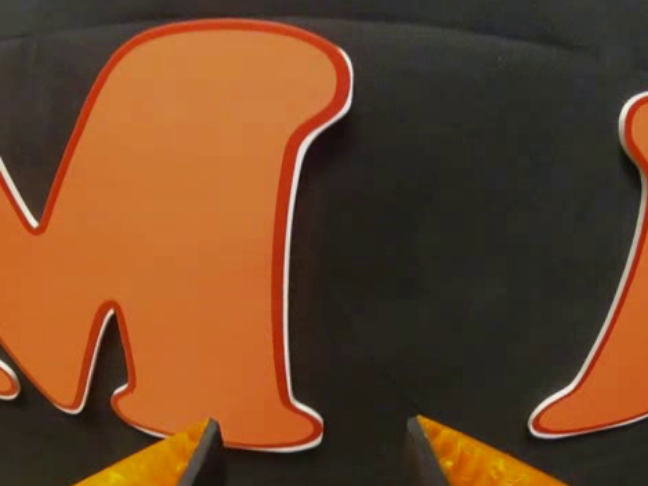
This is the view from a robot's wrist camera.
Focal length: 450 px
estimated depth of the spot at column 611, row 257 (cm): 22.3
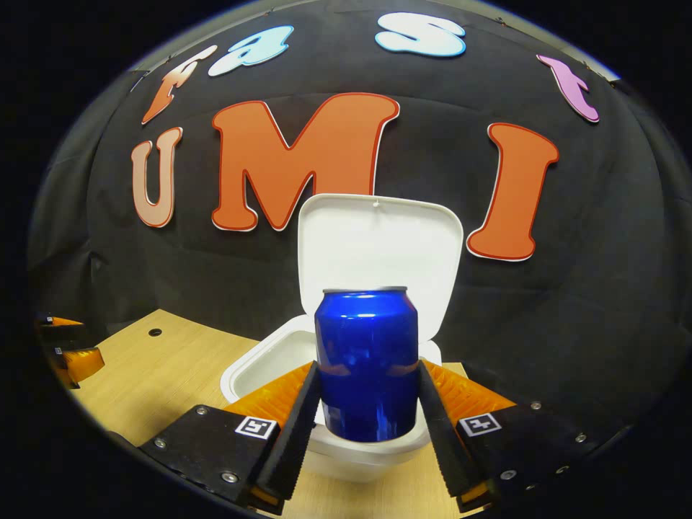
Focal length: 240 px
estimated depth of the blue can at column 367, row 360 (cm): 10.1
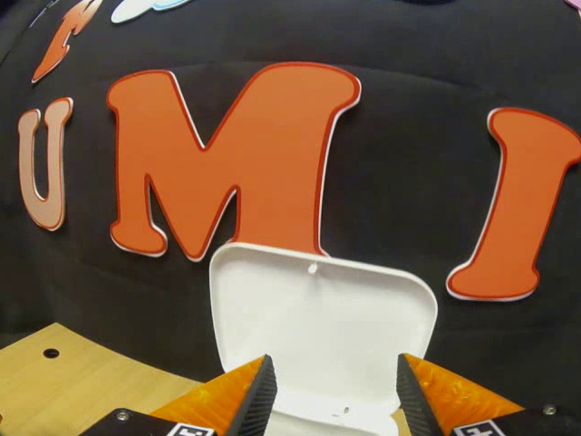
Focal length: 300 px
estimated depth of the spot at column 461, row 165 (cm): 27.9
